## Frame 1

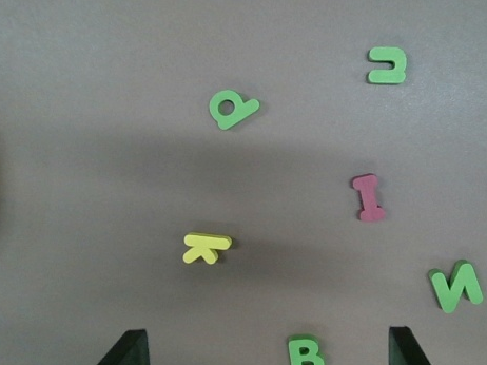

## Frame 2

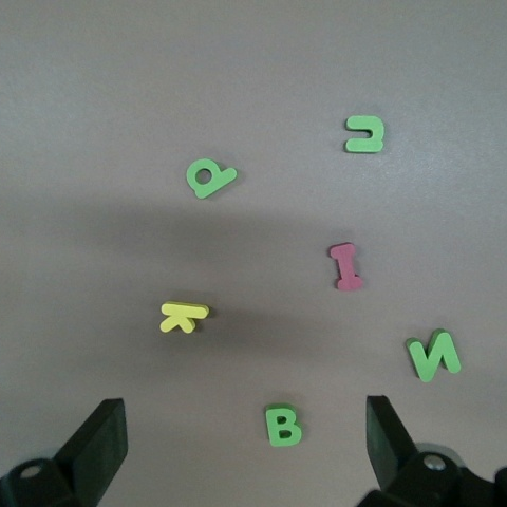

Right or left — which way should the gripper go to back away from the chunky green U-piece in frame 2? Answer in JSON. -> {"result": "left"}
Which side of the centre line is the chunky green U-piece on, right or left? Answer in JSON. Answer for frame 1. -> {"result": "right"}
